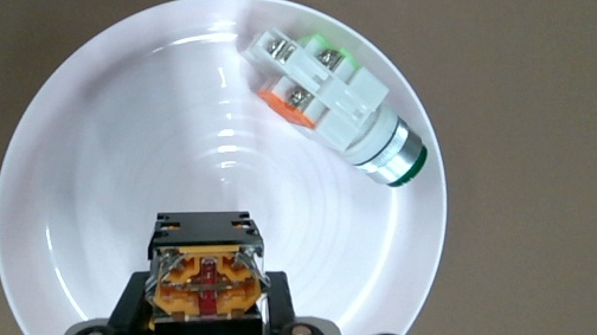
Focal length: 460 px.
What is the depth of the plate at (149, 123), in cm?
18.5
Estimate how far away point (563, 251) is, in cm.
23.3
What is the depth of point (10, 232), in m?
0.177
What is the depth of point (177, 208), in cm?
19.6
